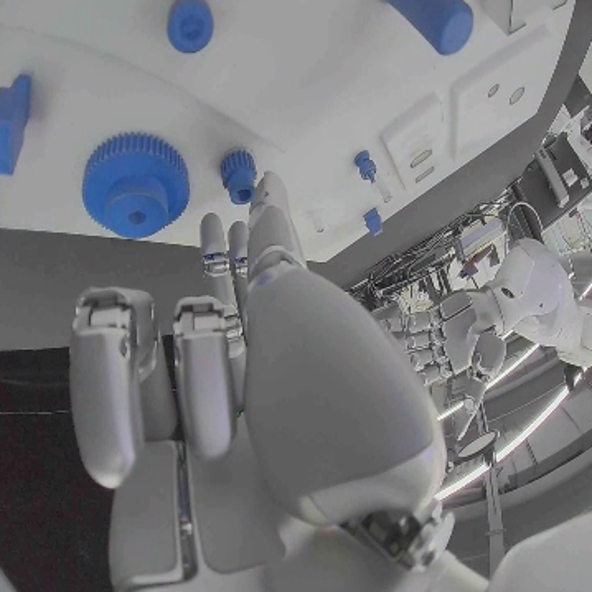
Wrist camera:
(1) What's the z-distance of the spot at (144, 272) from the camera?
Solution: ~7.6 in
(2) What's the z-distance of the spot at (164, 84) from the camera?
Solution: ~2.6 in
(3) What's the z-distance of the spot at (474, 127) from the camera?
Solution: ~5.9 in
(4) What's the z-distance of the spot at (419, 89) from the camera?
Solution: ~4.4 in
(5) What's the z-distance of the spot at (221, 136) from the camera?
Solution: ~4.1 in
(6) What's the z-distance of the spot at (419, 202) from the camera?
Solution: ~12.0 in
